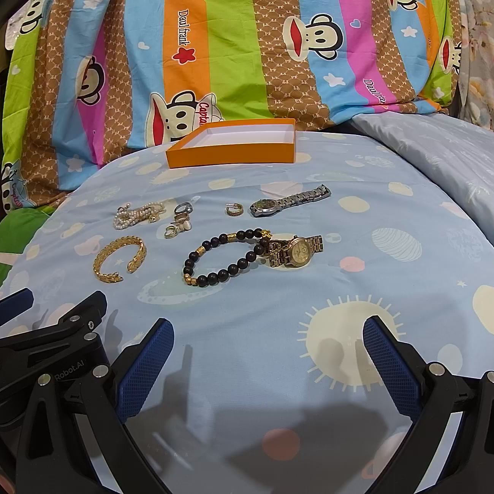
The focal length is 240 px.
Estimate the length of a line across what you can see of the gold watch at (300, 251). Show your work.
Actual size ~ 4.4 cm
Edge pixels: (268, 251), (322, 251)
Size in the image = 322 - 268 = 54 px
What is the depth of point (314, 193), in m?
0.249
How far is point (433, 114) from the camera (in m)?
0.592
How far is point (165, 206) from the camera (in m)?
0.256
